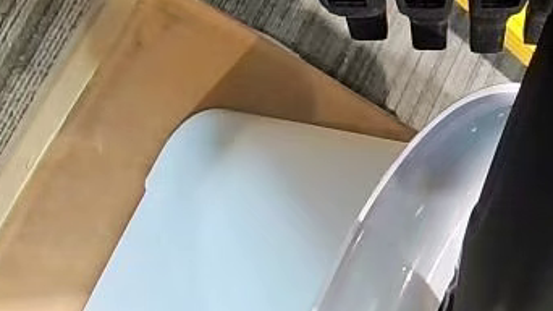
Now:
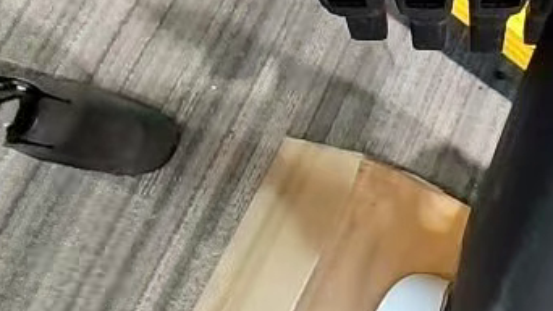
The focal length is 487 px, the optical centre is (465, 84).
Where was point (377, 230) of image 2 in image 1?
[170, 54]
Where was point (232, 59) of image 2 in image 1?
out of view
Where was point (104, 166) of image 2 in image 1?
out of view
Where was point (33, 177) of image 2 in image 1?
out of view
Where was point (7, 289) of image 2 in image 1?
out of view
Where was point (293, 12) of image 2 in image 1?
out of view
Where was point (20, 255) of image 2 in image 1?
out of view
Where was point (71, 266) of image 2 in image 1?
out of view
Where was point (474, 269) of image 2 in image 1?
on the gripper
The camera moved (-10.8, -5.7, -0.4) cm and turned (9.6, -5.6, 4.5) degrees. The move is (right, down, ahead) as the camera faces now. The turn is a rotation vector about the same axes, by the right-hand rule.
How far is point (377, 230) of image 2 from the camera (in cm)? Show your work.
In image 1: (170, 54)
Lens distortion: small
With the camera's turn undone = (170, 54) rotated by (-9.6, 5.6, -4.5) degrees = (232, 156)
Parallax in x = 232 - 377 = -145 px
Pixels from centre = 232 - 465 = -233 px
Depth = (focal length · move right - pixels from centre · move ahead) / parallax = (487 · (-10.8) - (-233) · (-0.4)) / (-145) = (-5259.6 - 93.2) / (-145) = -5352.8 / (-145) = 36.9 cm
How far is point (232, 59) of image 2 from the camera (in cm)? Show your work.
In image 1: out of view, so can't triangulate
Depth by eye ≈ 50.8 cm
